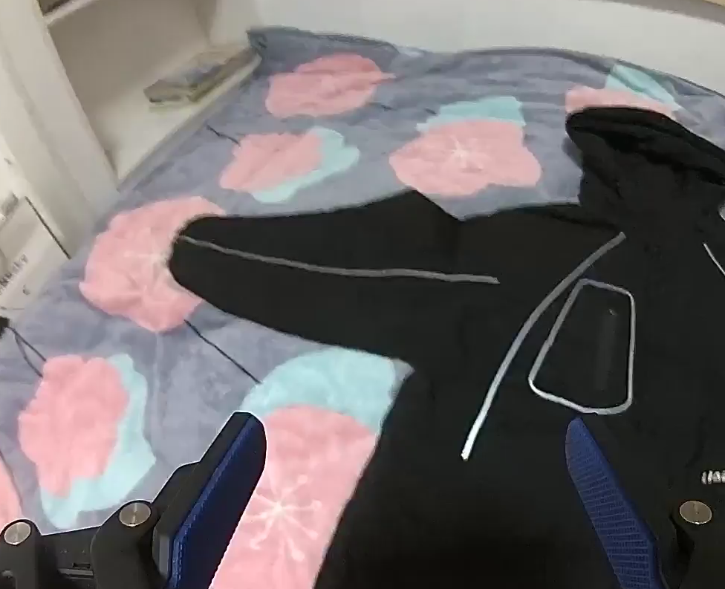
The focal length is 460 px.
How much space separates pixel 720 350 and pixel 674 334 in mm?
61

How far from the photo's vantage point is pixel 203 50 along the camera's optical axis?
1163 millimetres

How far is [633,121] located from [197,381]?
712 mm

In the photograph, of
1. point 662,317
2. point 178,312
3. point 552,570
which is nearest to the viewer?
point 552,570

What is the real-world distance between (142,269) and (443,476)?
0.556 metres

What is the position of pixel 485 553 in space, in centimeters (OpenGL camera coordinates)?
(8.9, -20.1, -30.5)

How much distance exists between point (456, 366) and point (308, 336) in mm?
178

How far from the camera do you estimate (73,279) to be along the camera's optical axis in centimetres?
66.4

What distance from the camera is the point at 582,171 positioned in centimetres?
63.6

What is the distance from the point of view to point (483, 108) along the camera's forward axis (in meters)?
0.781

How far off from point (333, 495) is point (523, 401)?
204 mm

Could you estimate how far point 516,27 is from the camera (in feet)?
2.691

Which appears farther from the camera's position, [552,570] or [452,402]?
[452,402]

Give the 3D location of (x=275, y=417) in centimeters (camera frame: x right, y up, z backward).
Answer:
(-9.6, -13.1, -47.9)

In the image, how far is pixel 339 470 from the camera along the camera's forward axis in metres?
0.424

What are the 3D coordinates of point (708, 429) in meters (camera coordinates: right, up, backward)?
(0.334, -0.136, -0.343)

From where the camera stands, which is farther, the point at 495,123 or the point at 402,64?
the point at 402,64

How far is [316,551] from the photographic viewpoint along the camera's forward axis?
373mm

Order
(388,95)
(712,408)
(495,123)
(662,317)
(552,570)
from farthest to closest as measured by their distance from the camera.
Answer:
(388,95) → (495,123) → (662,317) → (712,408) → (552,570)

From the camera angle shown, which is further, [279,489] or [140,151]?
[140,151]

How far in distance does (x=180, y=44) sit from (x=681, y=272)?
129.3cm

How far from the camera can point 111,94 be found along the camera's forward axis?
0.944m

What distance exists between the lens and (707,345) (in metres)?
0.401
